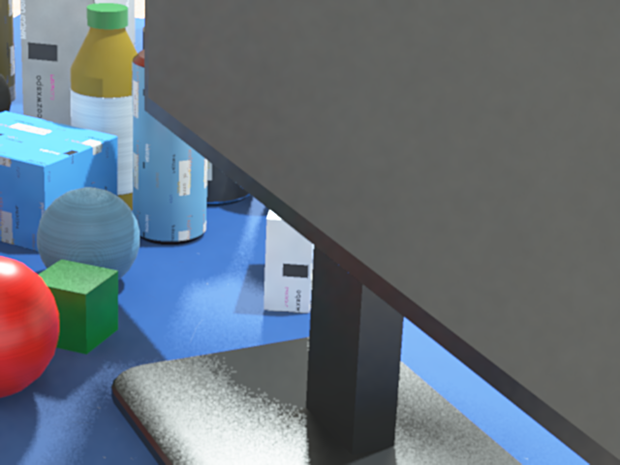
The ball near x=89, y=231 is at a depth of 90.0 cm.
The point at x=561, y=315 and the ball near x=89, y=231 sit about 43.8 cm from each other.
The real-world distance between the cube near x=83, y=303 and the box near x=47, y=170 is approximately 16.6 cm.
